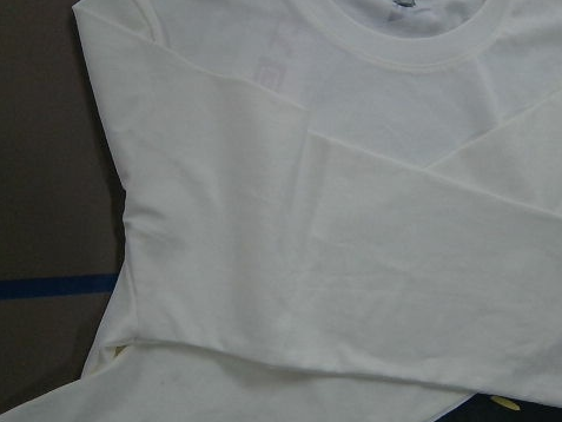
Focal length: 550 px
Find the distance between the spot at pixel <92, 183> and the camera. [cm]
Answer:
31.1
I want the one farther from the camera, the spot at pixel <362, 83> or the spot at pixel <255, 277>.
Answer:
spot at pixel <362, 83>
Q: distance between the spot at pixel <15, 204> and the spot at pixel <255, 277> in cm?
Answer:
13.8
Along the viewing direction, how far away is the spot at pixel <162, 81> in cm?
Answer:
33.2
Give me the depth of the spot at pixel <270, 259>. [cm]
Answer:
32.9
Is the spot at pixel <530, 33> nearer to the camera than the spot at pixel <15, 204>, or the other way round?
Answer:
spot at pixel <15, 204>
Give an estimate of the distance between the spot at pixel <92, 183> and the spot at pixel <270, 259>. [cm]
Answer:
11.2
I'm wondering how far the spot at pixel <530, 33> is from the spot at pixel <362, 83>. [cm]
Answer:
16.2
